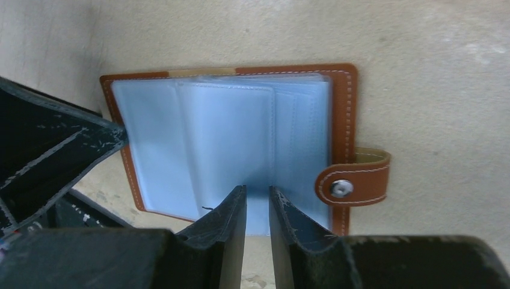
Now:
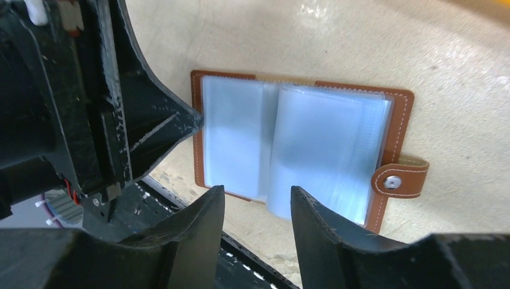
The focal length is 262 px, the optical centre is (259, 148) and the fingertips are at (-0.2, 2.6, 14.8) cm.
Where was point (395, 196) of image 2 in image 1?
[351, 205]
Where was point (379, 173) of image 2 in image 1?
[321, 178]
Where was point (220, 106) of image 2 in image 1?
[138, 115]
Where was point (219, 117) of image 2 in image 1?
[141, 128]
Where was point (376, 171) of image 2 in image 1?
[318, 175]
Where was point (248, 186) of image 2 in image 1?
[189, 206]
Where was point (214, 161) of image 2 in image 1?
[149, 181]
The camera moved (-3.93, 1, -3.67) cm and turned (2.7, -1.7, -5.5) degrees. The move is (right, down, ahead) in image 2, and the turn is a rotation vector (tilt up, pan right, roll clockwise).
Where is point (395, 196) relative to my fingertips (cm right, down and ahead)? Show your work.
In image 1: (351, 205)
Lens distortion: small
Corrected for the turn = (351, 205) rotated by (-2.7, 1.7, 5.5) degrees = (354, 228)
Parallax in x = 354 - 395 = -41 px
Pixels from centre = 354 - 259 = 95 px
Depth = (focal length * move right - pixels from centre * move ahead) / parallax = (262 * (-3.93) - 95 * (-3.67)) / (-41) = (-1029.66 - (-348.65)) / (-41) = -681.01 / (-41) = 16.6 cm
Right of the camera = (x - centre x) * depth / focal length = (395 - 259) * 16.6 / 262 = 8.6 cm
Down from the camera = (y - centre y) * depth / focal length = (196 - 148) * 16.6 / 262 = 3.0 cm
From the fingertips = (right, down, depth) - fingertips = (8.6, 3.0, 16.6) - (-0.2, 2.6, 14.8) = (8.8, 0.4, 1.8) cm
Would closing now pinch that exact spot? no
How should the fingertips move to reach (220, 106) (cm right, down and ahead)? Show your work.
In image 1: (138, 115)
Lens distortion: small
Corrected for the turn = (138, 115) rotated by (-2.7, 1.7, 5.5) degrees = (151, 117)
Parallax in x = 151 - 220 = -69 px
Pixels from centre = 151 - 259 = -108 px
Depth = (focal length * move right - pixels from centre * move ahead) / parallax = (262 * (-3.93) - (-108) * (-3.67)) / (-69) = (-1029.66 - 396.36) / (-69) = -1426.02 / (-69) = 20.7 cm
Right of the camera = (x - centre x) * depth / focal length = (220 - 259) * 20.7 / 262 = -3.1 cm
Down from the camera = (y - centre y) * depth / focal length = (106 - 148) * 20.7 / 262 = -3.3 cm
From the fingertips = (right, down, depth) - fingertips = (-3.1, -3.3, 20.7) - (-0.2, 2.6, 14.8) = (-2.9, -5.9, 5.9) cm
Would closing now pinch that exact spot? no
